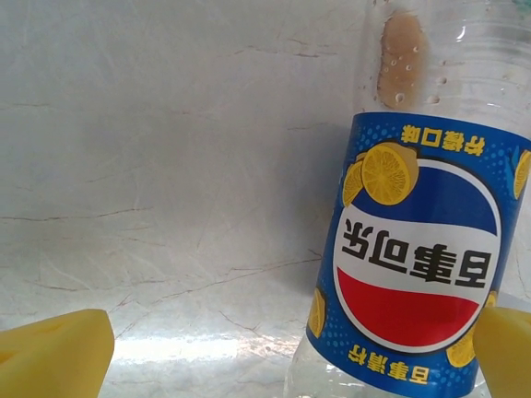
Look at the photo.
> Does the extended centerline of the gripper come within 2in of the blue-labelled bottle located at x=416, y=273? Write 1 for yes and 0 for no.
1
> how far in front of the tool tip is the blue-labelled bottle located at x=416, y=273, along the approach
10mm along the approach axis.
